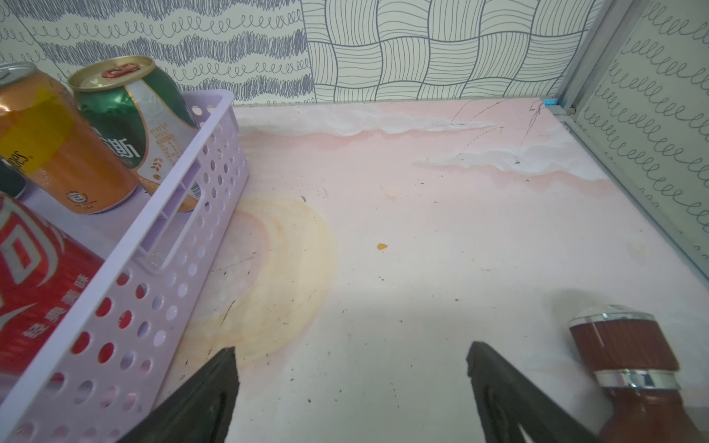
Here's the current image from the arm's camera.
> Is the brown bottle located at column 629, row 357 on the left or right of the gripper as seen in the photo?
right
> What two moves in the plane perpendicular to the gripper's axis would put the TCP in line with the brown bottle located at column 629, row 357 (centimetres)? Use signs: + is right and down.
[14.1, 2.9]
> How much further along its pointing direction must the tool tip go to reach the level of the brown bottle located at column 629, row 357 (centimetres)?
2.2
